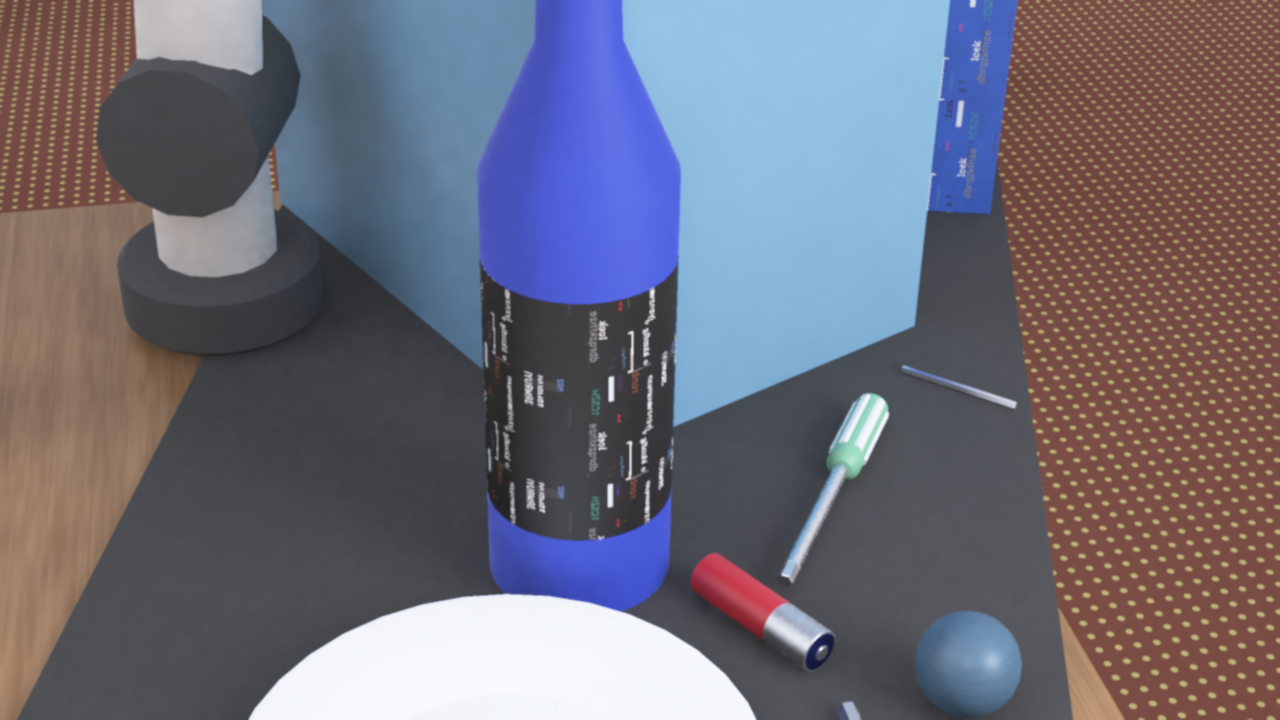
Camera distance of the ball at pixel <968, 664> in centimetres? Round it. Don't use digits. Seventy-three centimetres
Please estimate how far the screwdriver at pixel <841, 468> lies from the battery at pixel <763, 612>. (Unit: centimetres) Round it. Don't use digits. Eleven centimetres
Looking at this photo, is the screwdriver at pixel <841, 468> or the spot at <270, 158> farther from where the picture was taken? The spot at <270, 158>
